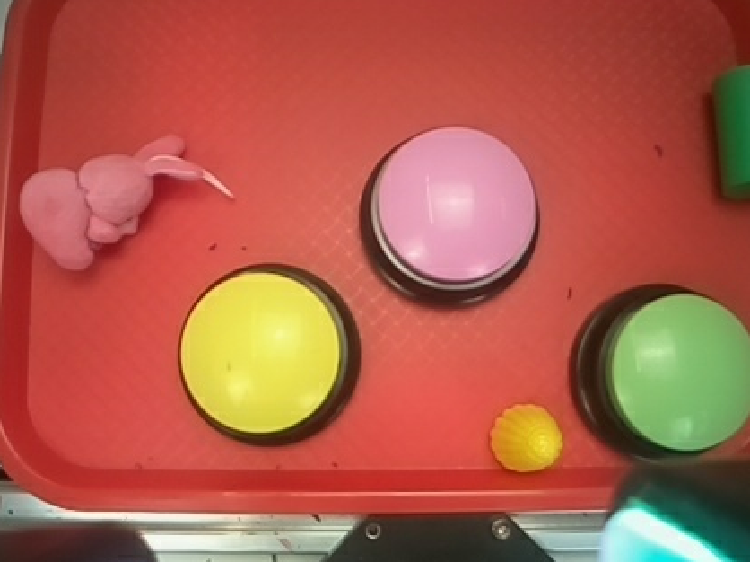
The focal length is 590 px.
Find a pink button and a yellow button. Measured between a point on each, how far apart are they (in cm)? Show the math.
Pink button: at (451, 210), depth ≈ 27.2 cm
Yellow button: at (266, 352), depth ≈ 25.9 cm
Gap across the image ≈ 10.5 cm
Depth gap = 27.2 - 25.9 = 1.3 cm
Distance = √(gap across the image² + depth gap²) = √(10.5² + 1.3²) = 10.6 cm
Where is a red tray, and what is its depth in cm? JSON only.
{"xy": [293, 17], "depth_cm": 30.4}
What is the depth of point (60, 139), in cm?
29.7
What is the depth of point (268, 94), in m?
0.301
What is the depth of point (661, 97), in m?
0.306
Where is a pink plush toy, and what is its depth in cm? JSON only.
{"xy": [95, 205], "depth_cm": 26.6}
